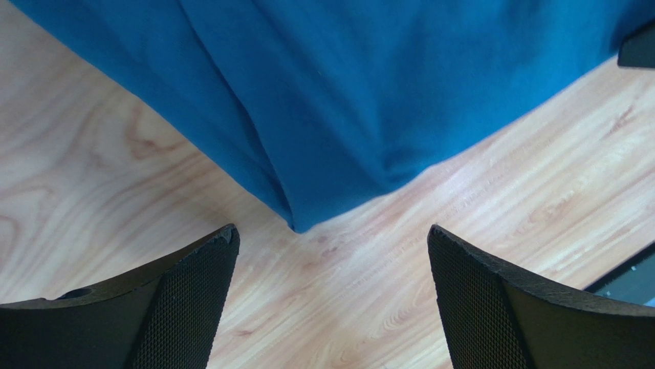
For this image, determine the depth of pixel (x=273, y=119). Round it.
12 centimetres
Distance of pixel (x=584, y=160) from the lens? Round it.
21 centimetres
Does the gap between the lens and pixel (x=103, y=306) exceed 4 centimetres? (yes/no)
Yes
